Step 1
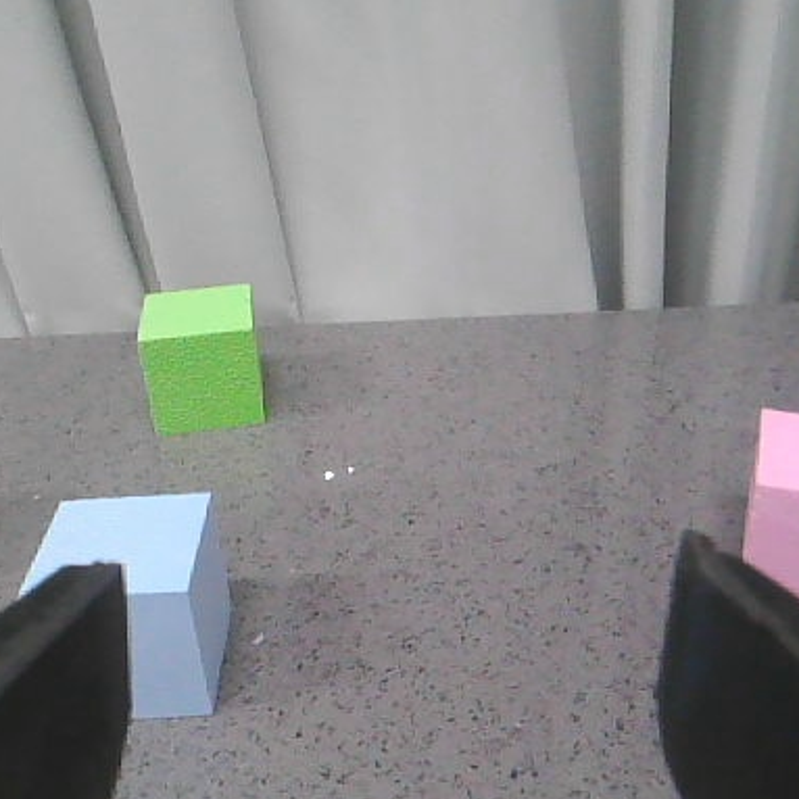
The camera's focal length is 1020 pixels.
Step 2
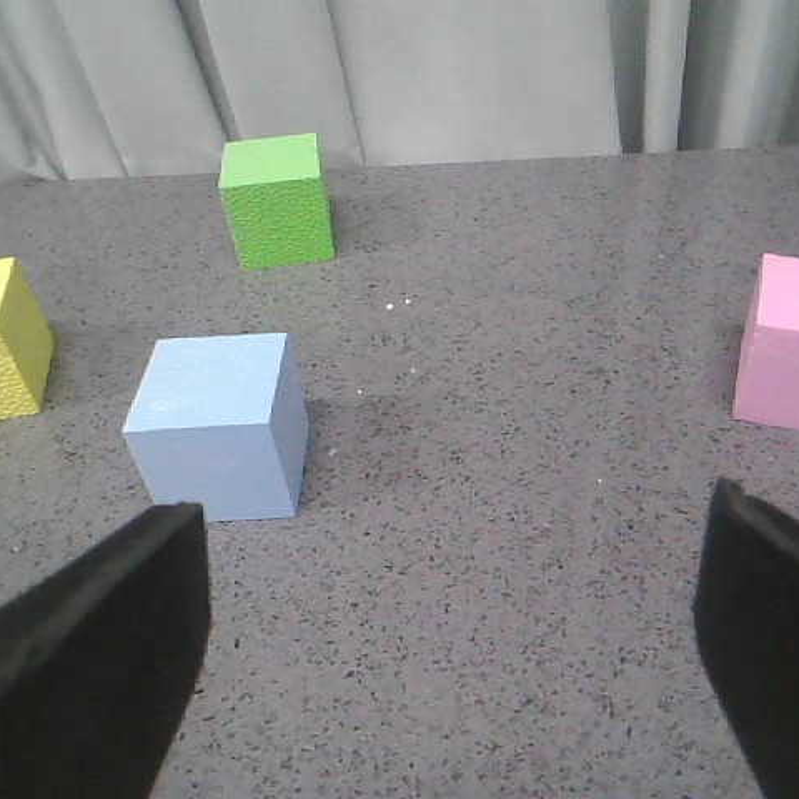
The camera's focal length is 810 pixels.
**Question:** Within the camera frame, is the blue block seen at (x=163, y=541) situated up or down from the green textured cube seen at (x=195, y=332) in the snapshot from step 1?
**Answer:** down

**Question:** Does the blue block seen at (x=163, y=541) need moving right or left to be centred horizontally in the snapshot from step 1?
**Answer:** right

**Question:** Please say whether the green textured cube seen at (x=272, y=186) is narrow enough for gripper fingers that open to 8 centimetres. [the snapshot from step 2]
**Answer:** yes

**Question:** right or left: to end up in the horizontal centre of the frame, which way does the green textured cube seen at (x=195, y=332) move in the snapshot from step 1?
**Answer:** right

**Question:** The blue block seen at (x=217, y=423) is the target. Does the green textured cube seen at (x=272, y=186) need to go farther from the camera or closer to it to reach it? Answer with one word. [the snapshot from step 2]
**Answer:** closer

